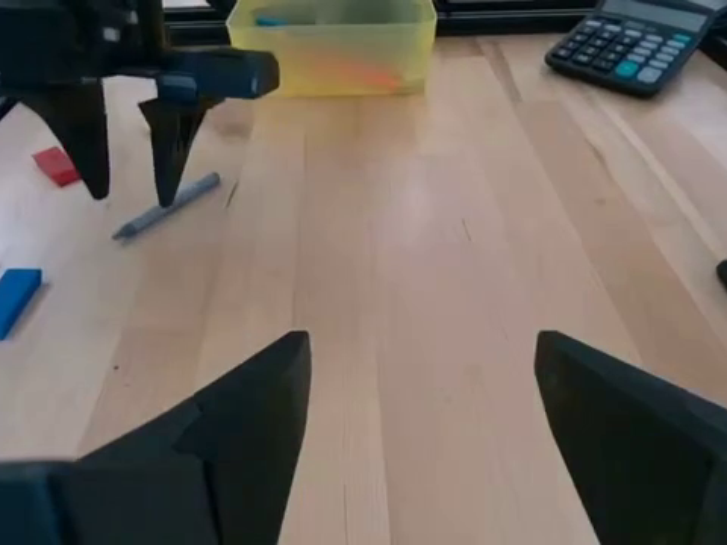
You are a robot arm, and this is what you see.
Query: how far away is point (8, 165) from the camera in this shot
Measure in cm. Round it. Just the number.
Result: 40
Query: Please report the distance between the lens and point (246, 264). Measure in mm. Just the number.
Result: 308
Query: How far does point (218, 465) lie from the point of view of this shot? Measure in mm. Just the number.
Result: 59
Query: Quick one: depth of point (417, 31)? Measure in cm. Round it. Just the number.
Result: 42
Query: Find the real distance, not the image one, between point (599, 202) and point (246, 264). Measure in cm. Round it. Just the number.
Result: 25
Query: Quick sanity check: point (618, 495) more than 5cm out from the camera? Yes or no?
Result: yes
